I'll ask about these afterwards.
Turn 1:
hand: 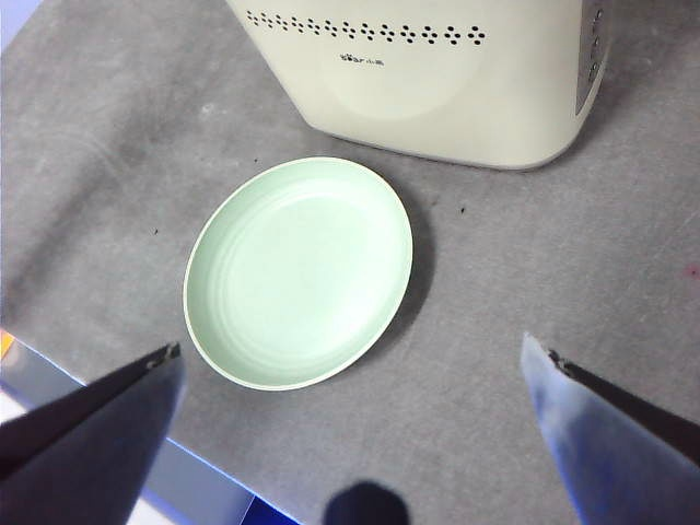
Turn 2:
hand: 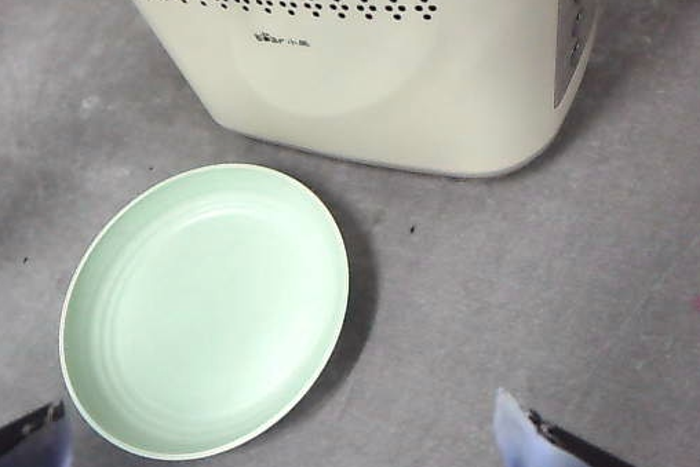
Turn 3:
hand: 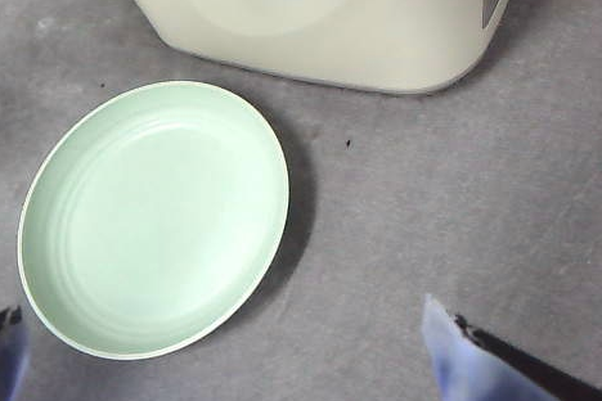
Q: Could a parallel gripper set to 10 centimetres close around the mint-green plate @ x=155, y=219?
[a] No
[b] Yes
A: a
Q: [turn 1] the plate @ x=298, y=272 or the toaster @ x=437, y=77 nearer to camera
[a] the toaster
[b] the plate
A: a
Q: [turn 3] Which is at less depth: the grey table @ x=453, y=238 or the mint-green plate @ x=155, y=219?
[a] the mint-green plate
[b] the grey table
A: b
